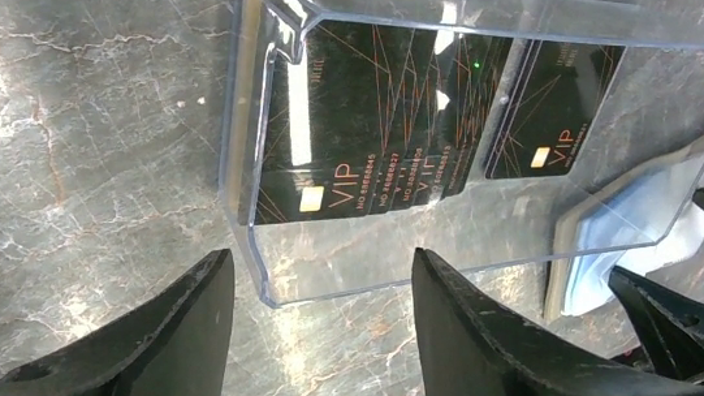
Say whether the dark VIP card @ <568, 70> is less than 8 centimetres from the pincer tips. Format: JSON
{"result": false}

